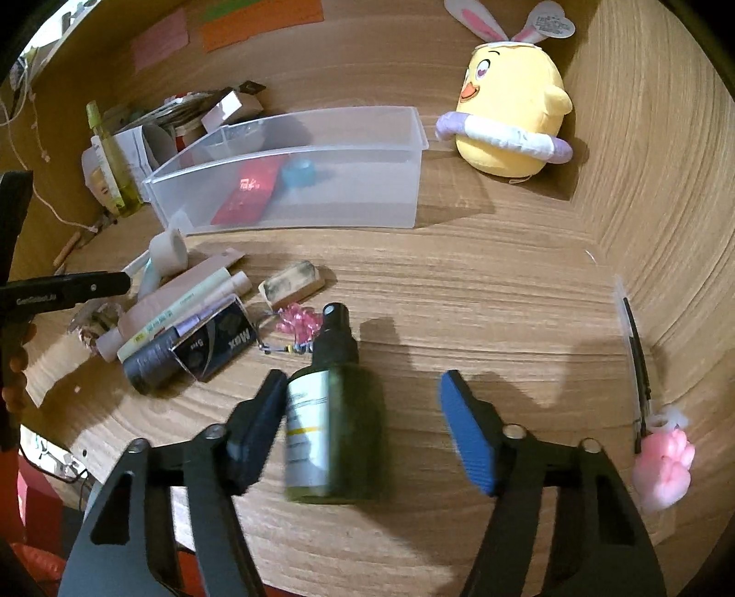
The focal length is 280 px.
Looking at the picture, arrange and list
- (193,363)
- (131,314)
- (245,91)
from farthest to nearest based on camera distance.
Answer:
(245,91)
(131,314)
(193,363)

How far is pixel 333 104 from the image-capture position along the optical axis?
1.155ft

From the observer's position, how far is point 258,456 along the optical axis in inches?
2.89

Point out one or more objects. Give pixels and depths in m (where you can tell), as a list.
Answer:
- blue tape roll [297, 173]: 0.193 m
- pink charm [664, 464]
- dark green spray bottle [333, 413]: 0.090 m
- yellow chick plush [510, 120]: 0.201 m
- staple box [225, 340]: 0.150 m

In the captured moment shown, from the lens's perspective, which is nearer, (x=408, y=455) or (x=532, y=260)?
(x=408, y=455)

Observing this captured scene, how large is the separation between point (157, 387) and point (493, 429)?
0.186m

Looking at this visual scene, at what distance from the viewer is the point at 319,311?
17.6 centimetres

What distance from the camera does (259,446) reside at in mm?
75

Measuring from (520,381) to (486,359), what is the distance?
0.076 feet

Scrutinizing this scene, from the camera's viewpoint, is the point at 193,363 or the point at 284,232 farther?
the point at 284,232

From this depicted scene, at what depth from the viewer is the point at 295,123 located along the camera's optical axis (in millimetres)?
288

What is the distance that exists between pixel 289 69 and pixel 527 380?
480mm

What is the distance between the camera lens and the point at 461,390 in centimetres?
9.5

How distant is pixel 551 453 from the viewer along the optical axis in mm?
62

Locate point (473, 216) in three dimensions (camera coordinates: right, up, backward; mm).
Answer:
(101, 81, -235)

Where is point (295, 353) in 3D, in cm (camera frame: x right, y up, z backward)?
(-3.8, -2.7, -15.6)

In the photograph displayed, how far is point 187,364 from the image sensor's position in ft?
0.448

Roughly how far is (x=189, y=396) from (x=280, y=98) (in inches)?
17.14
